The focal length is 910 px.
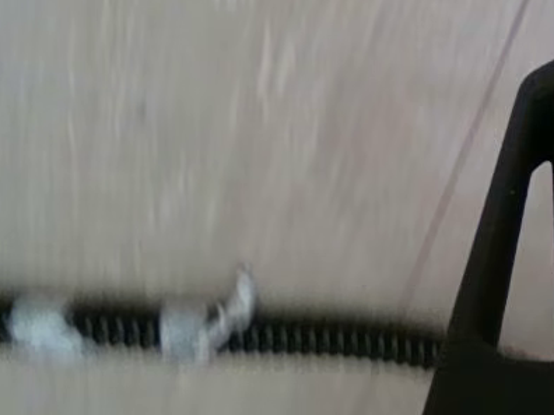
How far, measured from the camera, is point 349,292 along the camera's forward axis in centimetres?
41.7

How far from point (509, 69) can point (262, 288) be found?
0.146 m

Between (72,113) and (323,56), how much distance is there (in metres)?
0.097

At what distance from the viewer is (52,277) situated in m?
0.412

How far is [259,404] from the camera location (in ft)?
1.482

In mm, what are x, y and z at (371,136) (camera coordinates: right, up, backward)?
(39, 29, -374)

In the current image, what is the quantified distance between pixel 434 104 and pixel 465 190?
0.147 feet

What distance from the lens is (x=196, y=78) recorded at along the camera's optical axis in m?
0.362

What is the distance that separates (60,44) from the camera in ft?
1.169

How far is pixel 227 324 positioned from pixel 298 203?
0.059m

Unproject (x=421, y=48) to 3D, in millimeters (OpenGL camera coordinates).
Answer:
(57, 63, -353)

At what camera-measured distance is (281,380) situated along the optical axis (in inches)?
17.46

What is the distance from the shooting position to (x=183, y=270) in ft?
1.346

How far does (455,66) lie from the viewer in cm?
35.6

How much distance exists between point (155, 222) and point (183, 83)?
0.065 metres

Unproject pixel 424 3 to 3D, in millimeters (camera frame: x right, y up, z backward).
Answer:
(56, 79, -343)

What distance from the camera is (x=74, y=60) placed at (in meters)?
0.360

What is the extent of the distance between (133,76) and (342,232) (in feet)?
0.354
